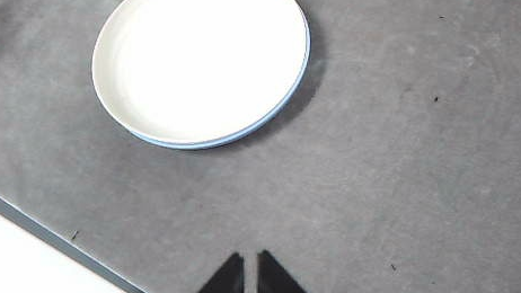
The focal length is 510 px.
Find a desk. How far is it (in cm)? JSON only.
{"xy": [442, 103], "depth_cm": 42.3}
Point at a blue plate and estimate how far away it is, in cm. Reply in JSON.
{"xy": [299, 80], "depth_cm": 43.8}
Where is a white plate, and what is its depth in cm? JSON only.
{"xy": [200, 52], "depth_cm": 49.4}
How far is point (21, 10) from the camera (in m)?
0.596
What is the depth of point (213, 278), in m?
0.106
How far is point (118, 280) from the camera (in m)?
0.421
